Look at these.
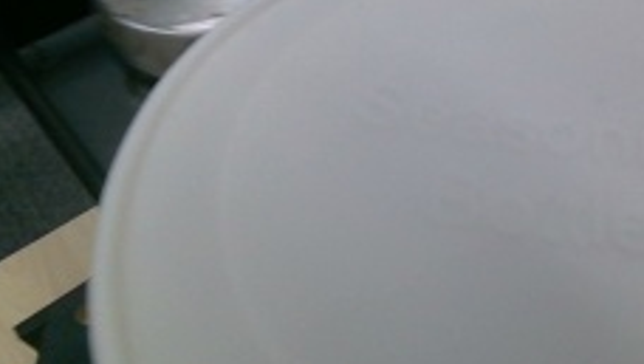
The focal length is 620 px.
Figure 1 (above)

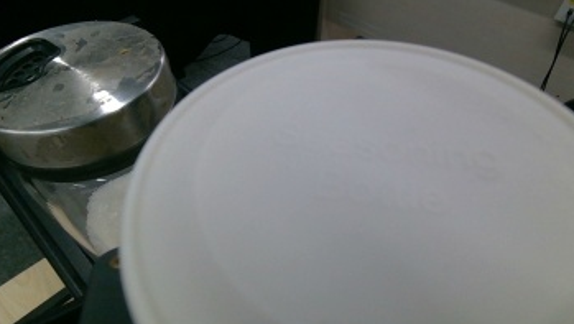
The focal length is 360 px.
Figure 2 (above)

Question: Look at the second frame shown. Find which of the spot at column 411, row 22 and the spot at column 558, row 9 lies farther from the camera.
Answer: The spot at column 411, row 22 lies farther out.

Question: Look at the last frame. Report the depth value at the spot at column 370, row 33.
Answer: The depth is 2.02 m.

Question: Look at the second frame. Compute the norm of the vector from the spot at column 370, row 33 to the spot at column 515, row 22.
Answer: 0.73 m

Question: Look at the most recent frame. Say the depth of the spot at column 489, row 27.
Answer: Roughly 1.62 m from the viewpoint.

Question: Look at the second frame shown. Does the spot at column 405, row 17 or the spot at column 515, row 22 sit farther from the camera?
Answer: The spot at column 405, row 17 is more distant.

